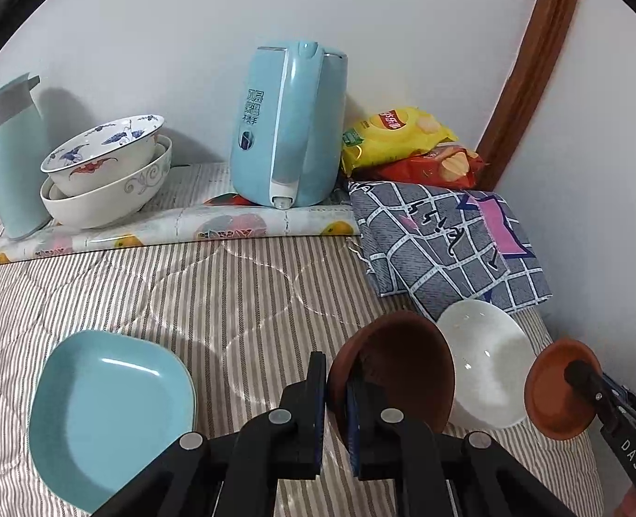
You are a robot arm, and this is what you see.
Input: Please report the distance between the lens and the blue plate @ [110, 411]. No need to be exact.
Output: about 16 cm
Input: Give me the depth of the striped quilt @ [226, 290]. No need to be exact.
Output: about 27 cm
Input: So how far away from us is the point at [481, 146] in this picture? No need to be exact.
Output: about 51 cm
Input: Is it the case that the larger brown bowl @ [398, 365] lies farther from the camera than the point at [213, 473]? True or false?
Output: true
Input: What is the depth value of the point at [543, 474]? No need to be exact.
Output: about 17 cm
